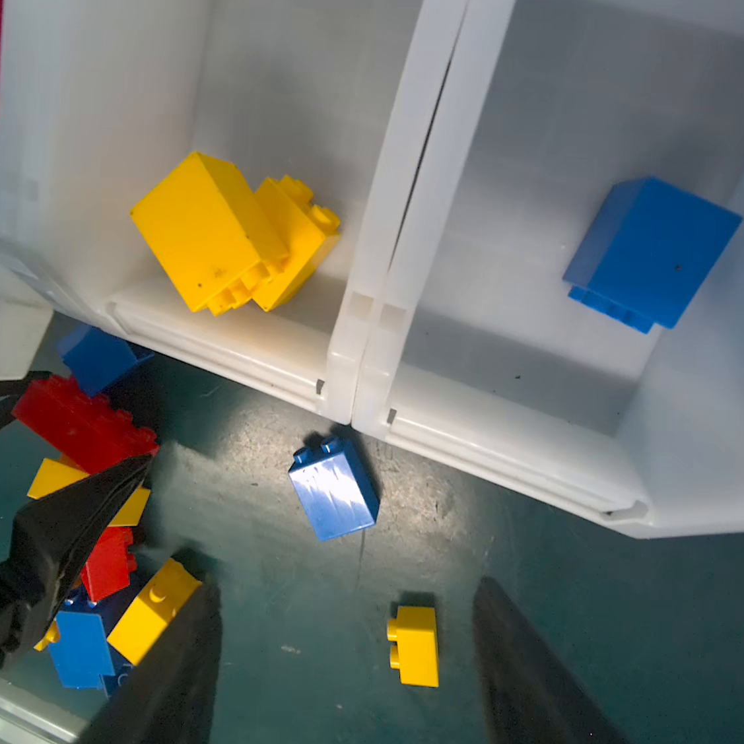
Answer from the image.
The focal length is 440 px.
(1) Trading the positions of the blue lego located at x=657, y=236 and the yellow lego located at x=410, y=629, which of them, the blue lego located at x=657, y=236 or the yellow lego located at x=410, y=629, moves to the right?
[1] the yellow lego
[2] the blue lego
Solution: [1]
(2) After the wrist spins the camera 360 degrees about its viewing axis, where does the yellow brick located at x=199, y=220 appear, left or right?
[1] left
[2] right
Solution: [1]
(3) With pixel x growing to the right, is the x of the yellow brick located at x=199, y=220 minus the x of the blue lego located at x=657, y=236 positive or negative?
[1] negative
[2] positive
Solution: [1]
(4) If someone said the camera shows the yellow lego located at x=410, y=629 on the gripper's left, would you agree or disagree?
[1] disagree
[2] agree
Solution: [1]
